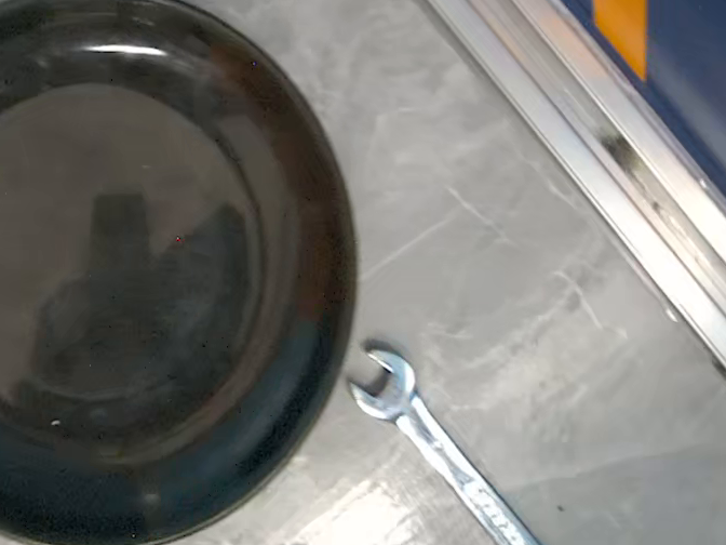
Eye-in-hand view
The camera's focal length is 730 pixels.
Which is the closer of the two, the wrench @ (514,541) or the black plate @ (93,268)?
The black plate sits closer.

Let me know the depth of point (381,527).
It's roughly 9.7in from the lens.

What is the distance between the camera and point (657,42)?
Its depth is about 11.3in.

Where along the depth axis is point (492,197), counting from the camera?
Point (492,197) sits about 9.9in away.

